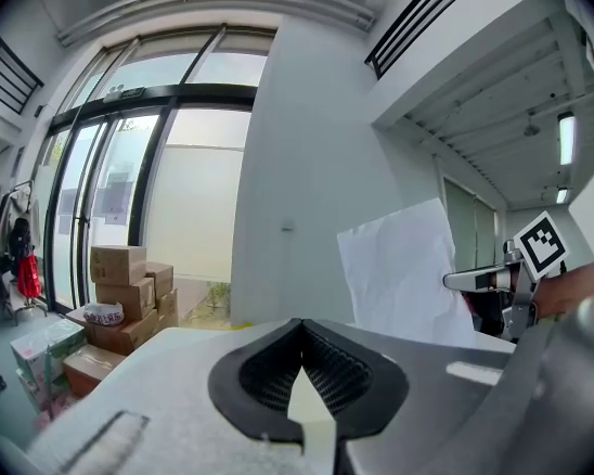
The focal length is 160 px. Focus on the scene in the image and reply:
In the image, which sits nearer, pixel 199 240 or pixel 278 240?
pixel 278 240

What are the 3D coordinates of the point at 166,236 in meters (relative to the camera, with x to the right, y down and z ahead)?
(-1.135, -0.010, 1.208)

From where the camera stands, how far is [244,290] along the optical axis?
1.037 m

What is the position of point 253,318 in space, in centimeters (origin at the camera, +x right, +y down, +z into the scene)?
(-30.6, 56.1, 104.5)

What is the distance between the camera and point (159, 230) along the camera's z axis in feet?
3.925

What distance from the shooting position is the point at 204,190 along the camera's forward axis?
130.6 centimetres

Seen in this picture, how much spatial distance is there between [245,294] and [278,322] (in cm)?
31.3

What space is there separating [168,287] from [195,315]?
438mm

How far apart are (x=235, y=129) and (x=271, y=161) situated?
2.297 feet

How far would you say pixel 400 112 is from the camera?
1197 millimetres

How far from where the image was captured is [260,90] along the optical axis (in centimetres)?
115.9

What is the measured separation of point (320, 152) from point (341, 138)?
0.961 ft

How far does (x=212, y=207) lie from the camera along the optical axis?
1.310m

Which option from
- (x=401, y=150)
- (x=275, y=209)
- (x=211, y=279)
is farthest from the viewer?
(x=401, y=150)

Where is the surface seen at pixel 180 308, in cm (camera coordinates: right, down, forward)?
(-103.4, 62.4, 120.3)

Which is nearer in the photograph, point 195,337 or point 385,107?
point 195,337

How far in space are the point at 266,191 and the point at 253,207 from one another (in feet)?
0.492

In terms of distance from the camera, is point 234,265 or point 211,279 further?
point 211,279

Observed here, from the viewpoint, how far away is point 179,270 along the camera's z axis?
1.219 m

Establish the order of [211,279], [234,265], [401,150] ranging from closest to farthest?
[234,265] → [211,279] → [401,150]

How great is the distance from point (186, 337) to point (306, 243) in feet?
2.980

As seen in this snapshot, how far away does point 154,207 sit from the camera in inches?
46.97

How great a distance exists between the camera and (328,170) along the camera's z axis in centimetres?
125.9
